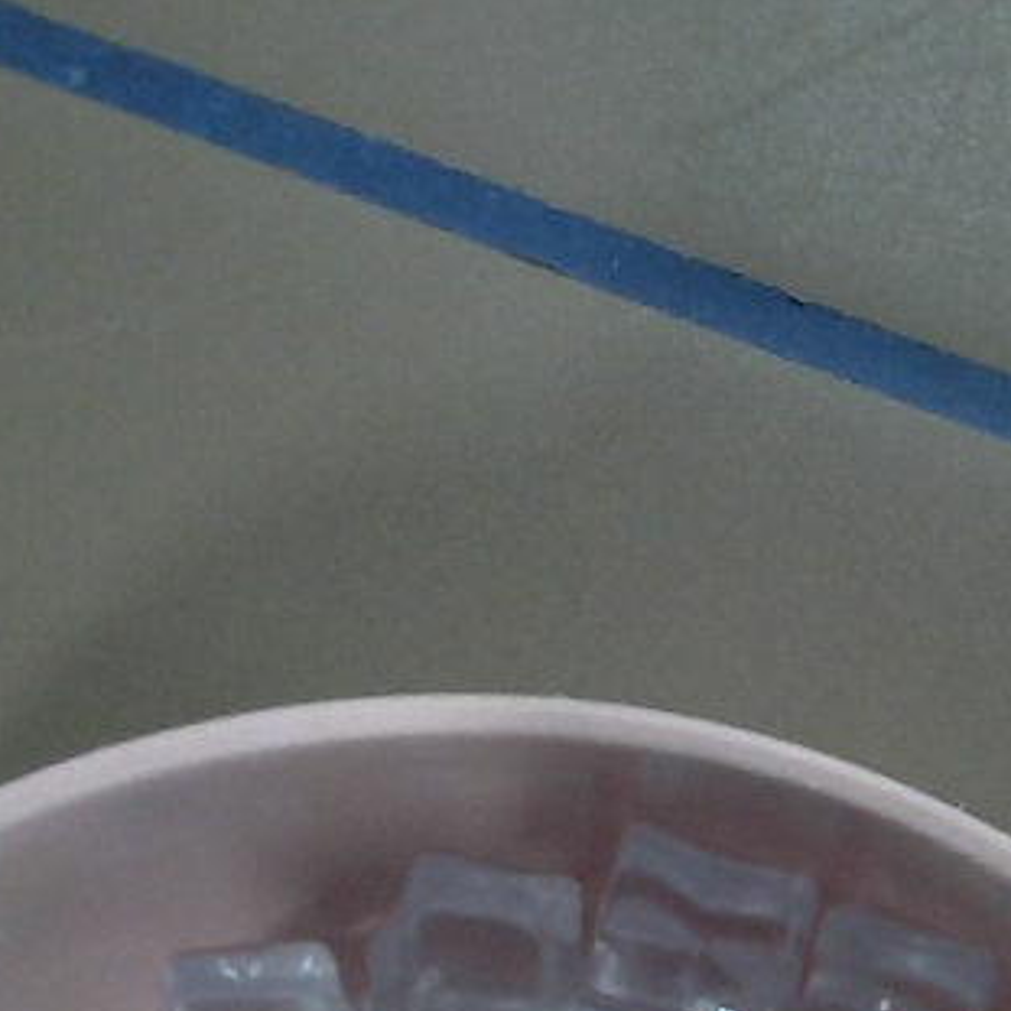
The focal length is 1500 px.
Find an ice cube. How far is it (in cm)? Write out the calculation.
Pixel: (703, 931)
Endpoints: (601, 904), (801, 962)
Span in pixels = √((801 − 601)² + (962 − 904)²) = 208 px
Real span ≈ 2.4 cm
Distance from the camera = focal length × real span / span in pixels = 1500 × 2.4 / 208 = 17.3 cm
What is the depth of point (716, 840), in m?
0.169
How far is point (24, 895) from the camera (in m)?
0.149
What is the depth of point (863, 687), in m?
0.236
